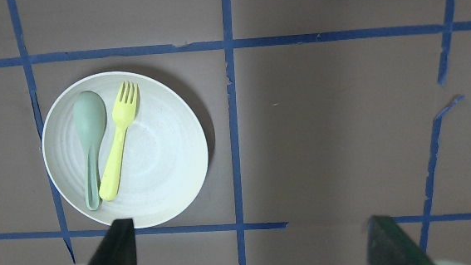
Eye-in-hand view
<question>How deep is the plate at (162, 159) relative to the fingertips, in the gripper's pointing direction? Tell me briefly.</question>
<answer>To be level with the plate at (162, 159), the gripper must still advance 31.8 cm.</answer>
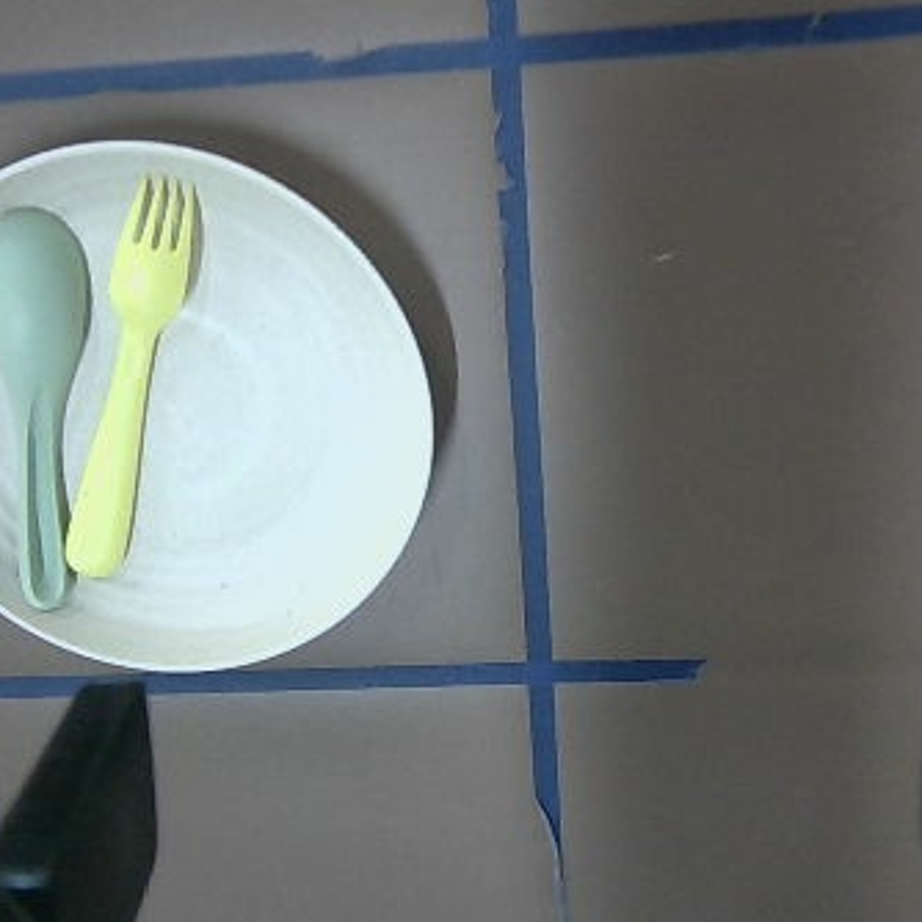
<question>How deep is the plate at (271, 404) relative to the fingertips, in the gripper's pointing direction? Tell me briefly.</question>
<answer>To be level with the plate at (271, 404), the gripper must still advance 31.2 cm.</answer>
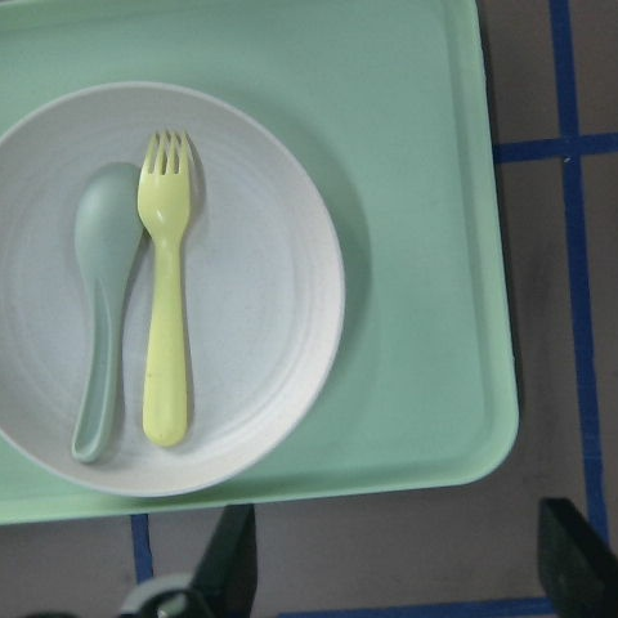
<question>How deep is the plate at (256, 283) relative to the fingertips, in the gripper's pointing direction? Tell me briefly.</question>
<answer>To be level with the plate at (256, 283), the gripper must still advance 15.5 cm.</answer>
